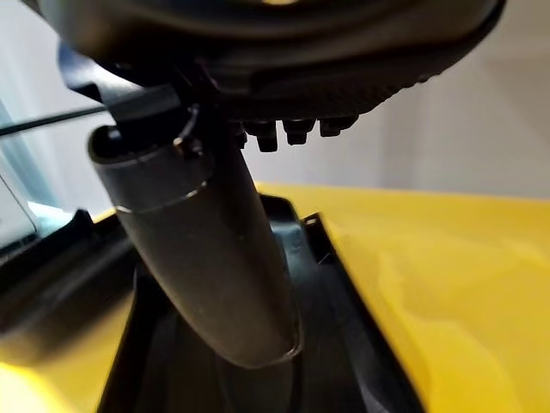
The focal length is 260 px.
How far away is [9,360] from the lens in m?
0.167

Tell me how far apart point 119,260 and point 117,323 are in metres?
0.056

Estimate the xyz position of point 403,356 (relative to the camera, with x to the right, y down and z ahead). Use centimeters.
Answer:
(6.7, 7.3, 13.5)

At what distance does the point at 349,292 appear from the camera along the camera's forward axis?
0.450ft

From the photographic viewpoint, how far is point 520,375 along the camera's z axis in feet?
0.391

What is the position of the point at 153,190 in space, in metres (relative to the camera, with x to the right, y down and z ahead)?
(-0.025, -0.005, 0.055)

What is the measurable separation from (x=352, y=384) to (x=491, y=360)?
0.256 ft

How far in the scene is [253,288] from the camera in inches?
2.82

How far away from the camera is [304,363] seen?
112mm

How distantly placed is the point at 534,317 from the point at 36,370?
1.003 feet

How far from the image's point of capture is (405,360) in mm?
133

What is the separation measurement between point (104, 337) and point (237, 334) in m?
0.153

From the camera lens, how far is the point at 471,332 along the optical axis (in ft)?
0.470

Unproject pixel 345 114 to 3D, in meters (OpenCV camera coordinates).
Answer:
(0.019, -0.026, 0.068)

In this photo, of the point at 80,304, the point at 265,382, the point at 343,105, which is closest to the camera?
the point at 343,105

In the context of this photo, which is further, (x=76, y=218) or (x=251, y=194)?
(x=76, y=218)

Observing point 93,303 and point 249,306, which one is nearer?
point 249,306

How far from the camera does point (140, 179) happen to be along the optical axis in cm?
5.4

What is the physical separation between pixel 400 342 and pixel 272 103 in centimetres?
14.6

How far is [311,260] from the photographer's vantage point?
0.530ft

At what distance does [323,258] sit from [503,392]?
0.332 ft

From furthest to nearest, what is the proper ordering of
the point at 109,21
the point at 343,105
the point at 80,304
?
the point at 80,304, the point at 343,105, the point at 109,21

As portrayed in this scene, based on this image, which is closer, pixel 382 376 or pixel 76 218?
pixel 382 376
